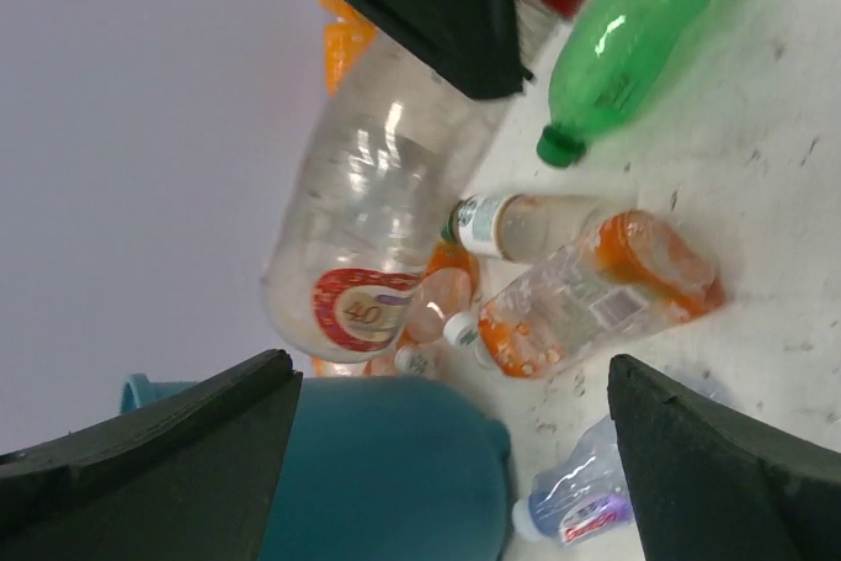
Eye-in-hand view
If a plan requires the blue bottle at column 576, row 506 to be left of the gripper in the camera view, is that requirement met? no
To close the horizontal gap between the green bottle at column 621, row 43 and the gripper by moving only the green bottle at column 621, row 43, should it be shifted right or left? left
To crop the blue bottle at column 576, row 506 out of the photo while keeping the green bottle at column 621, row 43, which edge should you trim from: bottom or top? bottom
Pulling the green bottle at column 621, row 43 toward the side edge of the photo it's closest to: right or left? right
